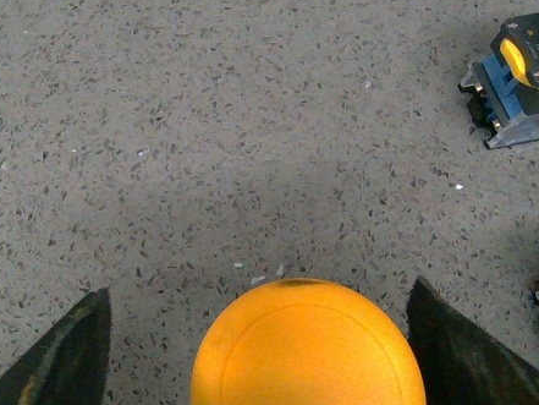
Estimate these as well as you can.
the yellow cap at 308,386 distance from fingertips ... 3 cm
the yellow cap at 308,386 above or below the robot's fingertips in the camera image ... below
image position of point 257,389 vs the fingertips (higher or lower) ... lower
